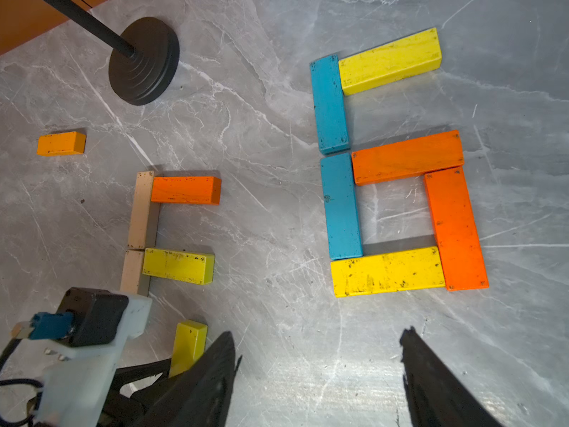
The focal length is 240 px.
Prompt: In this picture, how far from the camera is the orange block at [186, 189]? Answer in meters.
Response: Depth: 0.279 meters.

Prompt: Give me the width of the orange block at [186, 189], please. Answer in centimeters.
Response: About 3.0 centimeters, judging by the image.

